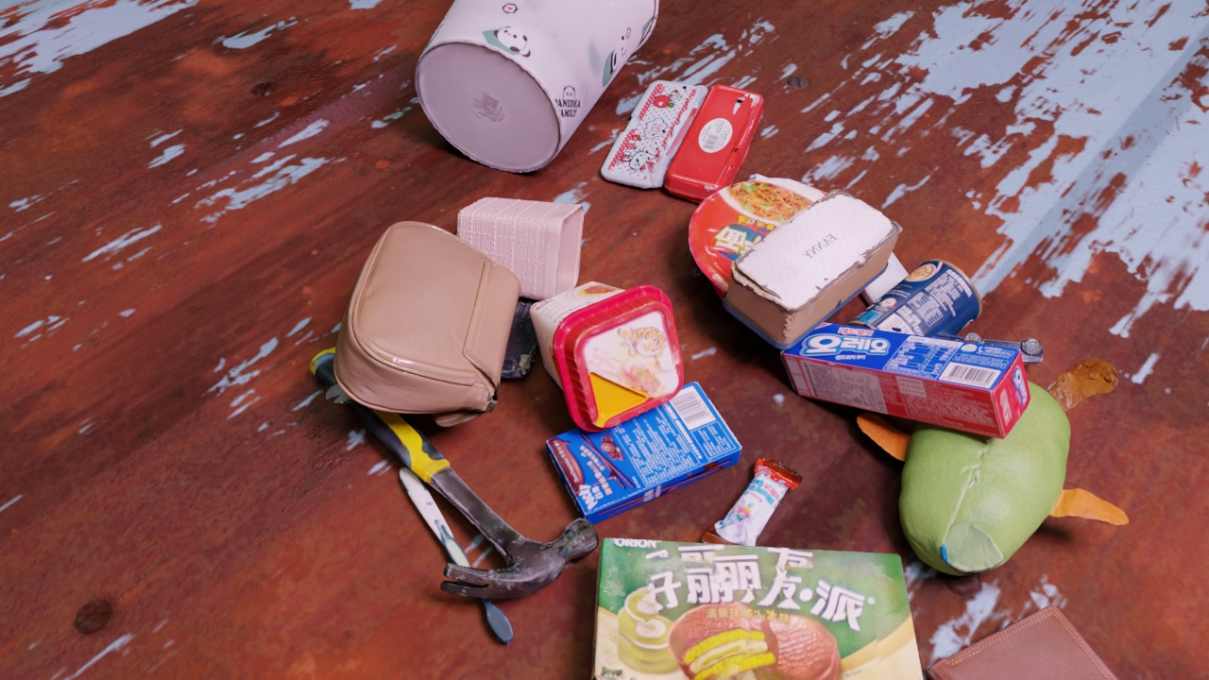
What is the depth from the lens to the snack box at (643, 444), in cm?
78.2
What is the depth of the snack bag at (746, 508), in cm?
74.9
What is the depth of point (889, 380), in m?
0.736
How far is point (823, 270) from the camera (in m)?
0.790
